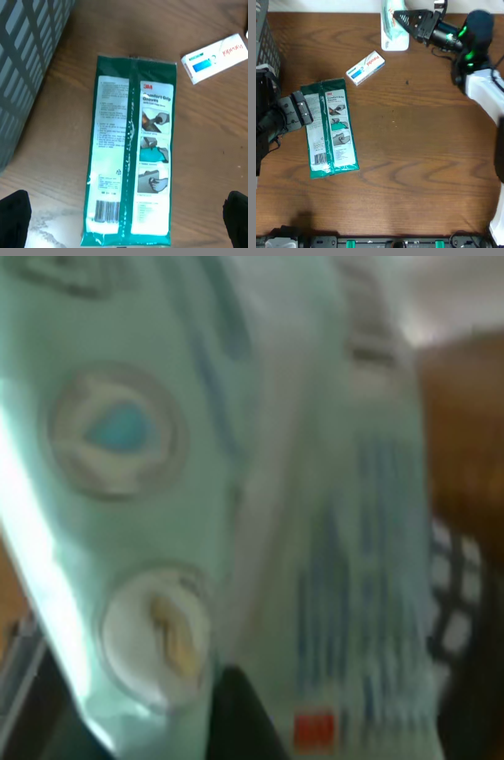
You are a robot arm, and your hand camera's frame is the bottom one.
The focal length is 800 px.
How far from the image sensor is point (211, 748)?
7.6 cm

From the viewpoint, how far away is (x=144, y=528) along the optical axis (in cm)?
7.9

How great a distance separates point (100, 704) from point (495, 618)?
17.43 inches

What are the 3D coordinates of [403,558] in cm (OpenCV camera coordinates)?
(2.3, 0.8, 13.1)

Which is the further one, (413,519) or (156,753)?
(413,519)

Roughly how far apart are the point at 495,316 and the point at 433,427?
0.373 ft

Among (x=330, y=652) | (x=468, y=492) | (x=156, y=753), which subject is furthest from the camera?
(x=468, y=492)

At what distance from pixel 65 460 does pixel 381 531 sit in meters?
0.064

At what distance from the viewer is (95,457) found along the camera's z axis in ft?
0.255

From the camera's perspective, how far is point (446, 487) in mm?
688

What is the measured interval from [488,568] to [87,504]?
0.453 metres

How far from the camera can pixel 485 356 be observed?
71.0 cm

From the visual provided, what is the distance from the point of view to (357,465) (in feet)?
0.405

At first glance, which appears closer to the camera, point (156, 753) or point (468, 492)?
point (156, 753)

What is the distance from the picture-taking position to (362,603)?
0.125 m

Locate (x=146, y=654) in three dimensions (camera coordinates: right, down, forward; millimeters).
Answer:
(-10, 14, 76)

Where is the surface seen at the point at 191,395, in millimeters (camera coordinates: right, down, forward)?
(-7, -12, 85)

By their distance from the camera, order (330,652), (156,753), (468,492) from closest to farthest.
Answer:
(156,753) < (330,652) < (468,492)

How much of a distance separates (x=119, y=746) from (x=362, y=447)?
0.214ft

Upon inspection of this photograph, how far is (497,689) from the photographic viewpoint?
1.643ft

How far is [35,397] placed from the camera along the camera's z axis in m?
0.076

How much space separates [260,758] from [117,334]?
0.143ft
